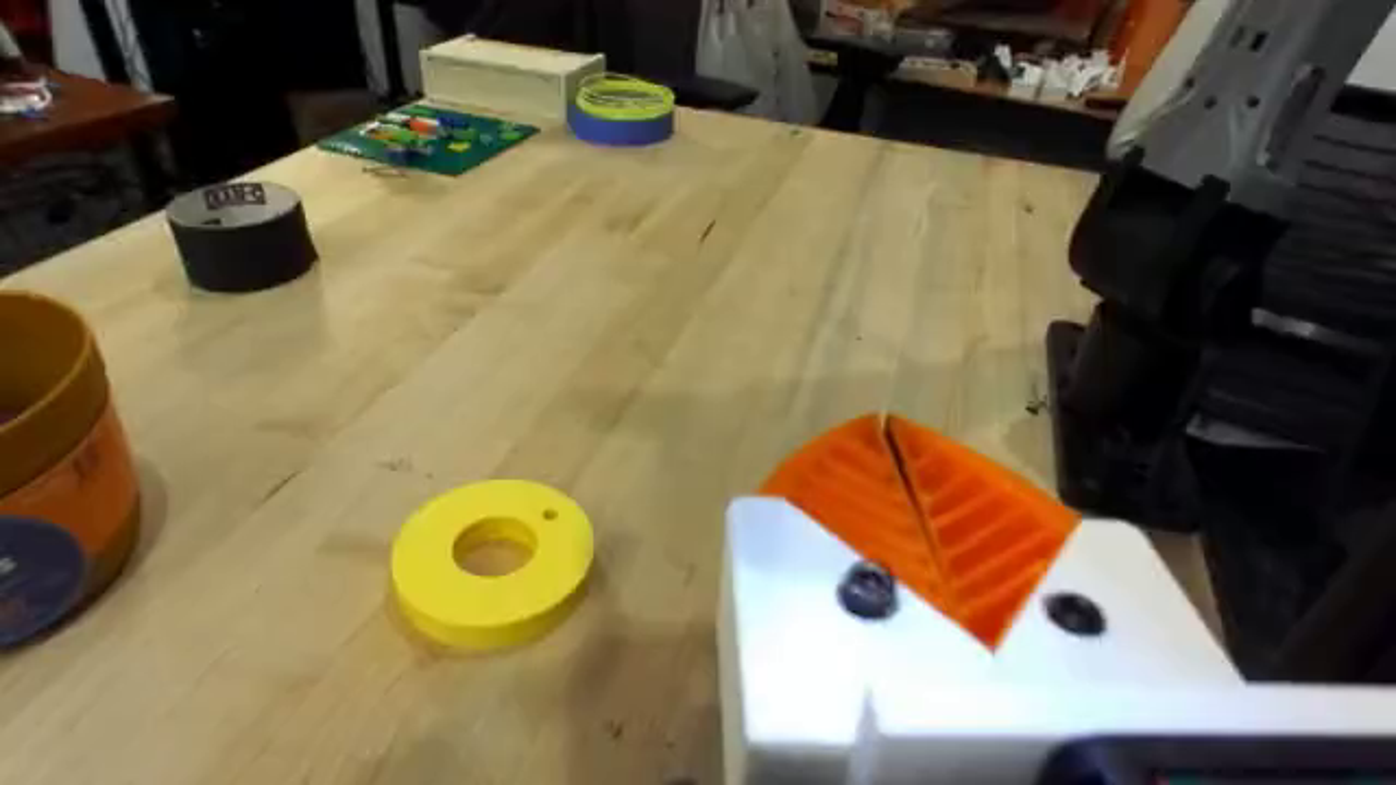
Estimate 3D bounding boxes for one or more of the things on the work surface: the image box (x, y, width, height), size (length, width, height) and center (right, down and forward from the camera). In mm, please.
1. yellow ring: [390, 480, 203, 168]; [84, 84, 16]; [-91, 78, 356] mm

